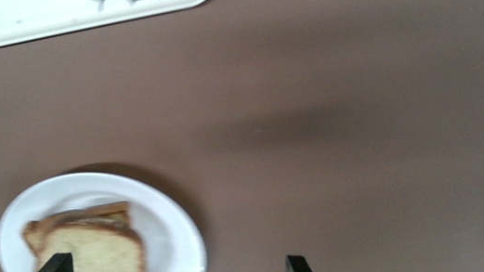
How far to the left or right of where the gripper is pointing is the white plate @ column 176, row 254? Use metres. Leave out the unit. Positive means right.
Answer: -0.021
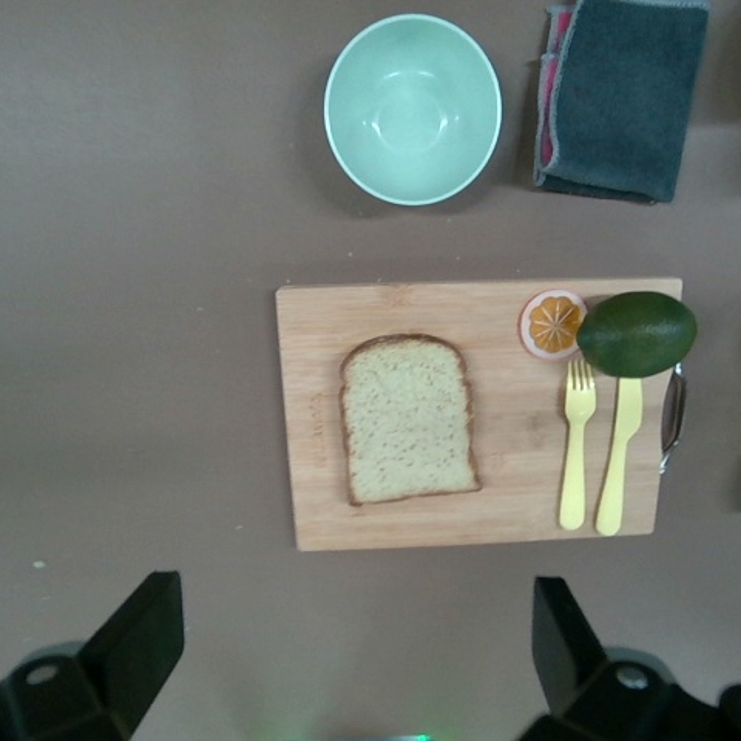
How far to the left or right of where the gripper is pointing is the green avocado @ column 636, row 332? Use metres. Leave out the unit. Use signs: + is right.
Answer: 0.184
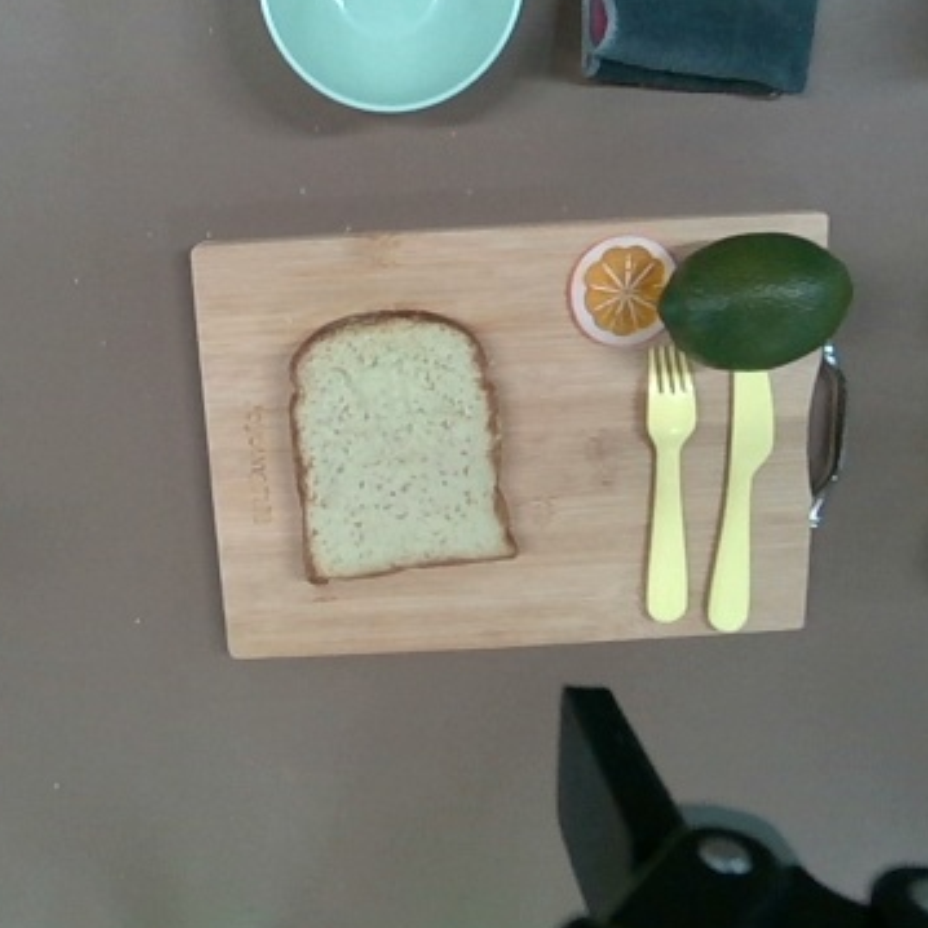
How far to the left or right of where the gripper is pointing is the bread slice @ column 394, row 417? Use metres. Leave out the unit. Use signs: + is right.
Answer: 0.043
